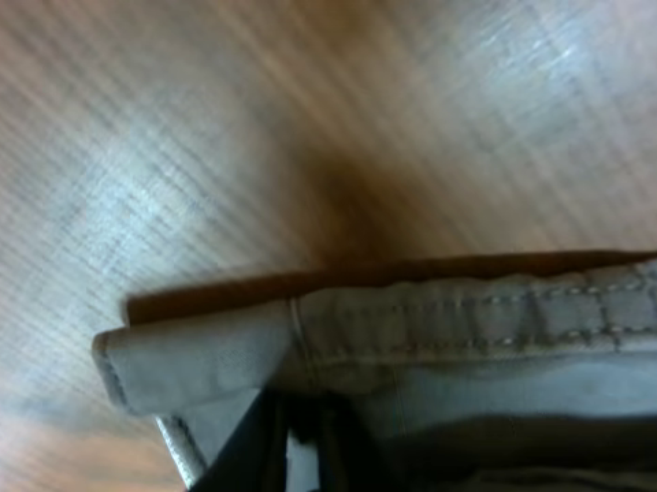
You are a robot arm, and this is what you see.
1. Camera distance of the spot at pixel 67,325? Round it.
About 9cm
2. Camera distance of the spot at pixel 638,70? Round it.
About 6cm
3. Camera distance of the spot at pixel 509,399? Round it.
About 9cm
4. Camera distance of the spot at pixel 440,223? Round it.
About 7cm
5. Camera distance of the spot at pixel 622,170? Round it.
About 7cm
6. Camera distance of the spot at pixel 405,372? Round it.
About 9cm
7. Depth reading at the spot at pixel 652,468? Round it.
About 10cm
